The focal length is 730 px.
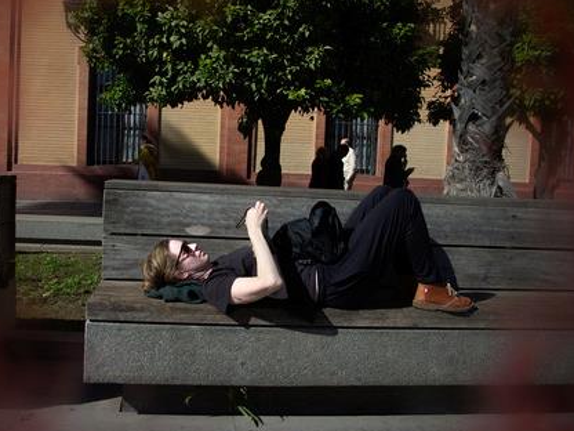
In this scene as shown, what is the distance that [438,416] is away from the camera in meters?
3.83

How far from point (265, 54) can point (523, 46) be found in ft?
4.78

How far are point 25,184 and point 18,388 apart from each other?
1307 millimetres

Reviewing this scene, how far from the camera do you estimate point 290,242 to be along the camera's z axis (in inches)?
139

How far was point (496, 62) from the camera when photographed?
451 cm

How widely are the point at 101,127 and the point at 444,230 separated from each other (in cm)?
245

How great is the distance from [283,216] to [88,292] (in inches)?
80.5

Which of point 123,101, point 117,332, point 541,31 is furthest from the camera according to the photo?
point 123,101

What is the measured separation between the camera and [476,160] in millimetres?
4685

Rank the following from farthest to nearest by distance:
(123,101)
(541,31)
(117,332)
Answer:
(123,101) > (541,31) > (117,332)

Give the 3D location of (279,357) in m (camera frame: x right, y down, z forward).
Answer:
(-0.04, 0.65, 3.36)

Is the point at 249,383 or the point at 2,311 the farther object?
the point at 2,311

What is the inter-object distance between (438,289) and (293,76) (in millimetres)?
1651

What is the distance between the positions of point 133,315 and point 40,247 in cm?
233

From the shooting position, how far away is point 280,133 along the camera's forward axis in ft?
16.2

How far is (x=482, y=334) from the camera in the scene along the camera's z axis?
3536 mm

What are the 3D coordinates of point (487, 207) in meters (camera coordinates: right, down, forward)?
(1.10, -0.04, 4.06)

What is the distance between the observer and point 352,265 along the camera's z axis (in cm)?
344

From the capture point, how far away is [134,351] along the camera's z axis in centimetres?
323

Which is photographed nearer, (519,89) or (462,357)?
(462,357)

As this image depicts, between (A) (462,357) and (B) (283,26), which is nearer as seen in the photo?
(A) (462,357)

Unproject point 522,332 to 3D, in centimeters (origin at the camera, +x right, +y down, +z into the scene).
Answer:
(113, 56, 358)

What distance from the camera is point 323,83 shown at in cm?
446
